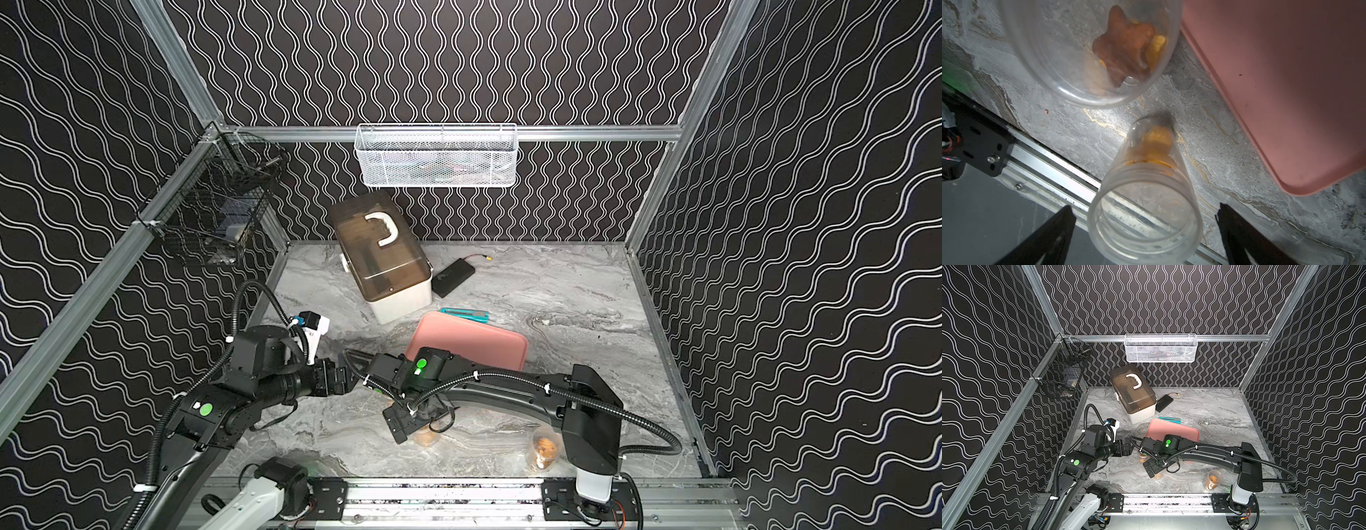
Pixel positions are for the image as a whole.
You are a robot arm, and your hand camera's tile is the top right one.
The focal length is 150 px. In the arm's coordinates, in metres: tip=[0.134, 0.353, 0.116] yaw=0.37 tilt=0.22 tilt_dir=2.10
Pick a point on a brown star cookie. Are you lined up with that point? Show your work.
Brown star cookie: pixel (1123, 46)
Spot straight below the gripper: (1151, 149)
Error right in the image ≈ -0.019 m
Error up in the image ≈ 0.100 m
Image right, in the arm's axes = (cos(yaw), sin(yaw)) = (cos(0.37), sin(0.37)) = (0.932, 0.362)
Image up, in the arm's axes = (-sin(yaw), cos(yaw)) = (-0.362, 0.932)
Move = error right * image right + error up * image up = -0.019 * (0.932, 0.362) + 0.100 * (-0.362, 0.932) = (-0.054, 0.086) m
Goal = tip + move = (0.134, 0.353) + (-0.054, 0.086) = (0.080, 0.439) m
Distance to move = sqrt((-0.054)^2 + 0.086^2) = 0.102 m
Lined up (within 0.02 m)? 0.102 >= 0.02, so no
